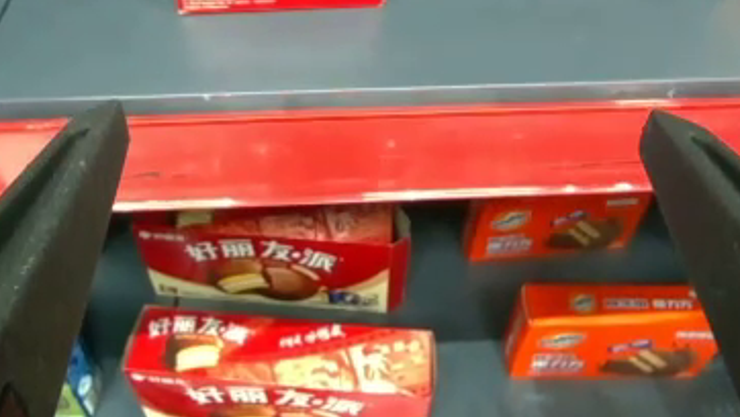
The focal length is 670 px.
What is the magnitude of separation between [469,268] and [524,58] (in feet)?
1.344

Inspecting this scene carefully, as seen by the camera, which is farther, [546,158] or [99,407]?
[99,407]

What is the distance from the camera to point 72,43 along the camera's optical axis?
0.267m

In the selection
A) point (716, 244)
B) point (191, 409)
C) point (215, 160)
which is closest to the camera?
point (716, 244)

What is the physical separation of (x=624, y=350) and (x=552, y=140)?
1.238 ft

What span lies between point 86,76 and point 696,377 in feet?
1.892

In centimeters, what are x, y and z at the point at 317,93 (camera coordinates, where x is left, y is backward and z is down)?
(2.1, -25.6, -4.5)

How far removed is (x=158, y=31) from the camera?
27.4 centimetres

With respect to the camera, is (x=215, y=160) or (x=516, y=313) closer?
(x=215, y=160)

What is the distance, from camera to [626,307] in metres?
0.566

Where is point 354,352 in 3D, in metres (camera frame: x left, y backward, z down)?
(0.012, -0.502, 0.105)

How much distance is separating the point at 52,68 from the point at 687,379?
58.1cm

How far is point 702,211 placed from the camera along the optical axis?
0.103 meters

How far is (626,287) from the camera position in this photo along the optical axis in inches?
22.70

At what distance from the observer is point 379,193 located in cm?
26.9

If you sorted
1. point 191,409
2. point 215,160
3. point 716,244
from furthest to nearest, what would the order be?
point 191,409
point 215,160
point 716,244

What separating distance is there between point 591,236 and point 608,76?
426mm

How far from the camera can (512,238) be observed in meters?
0.659

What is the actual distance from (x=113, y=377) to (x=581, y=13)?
1.620ft

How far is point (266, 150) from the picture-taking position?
25.7 centimetres

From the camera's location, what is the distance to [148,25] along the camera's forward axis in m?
0.277

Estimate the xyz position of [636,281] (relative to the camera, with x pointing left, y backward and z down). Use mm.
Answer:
(-257, -664, 69)

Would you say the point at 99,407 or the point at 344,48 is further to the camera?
the point at 99,407
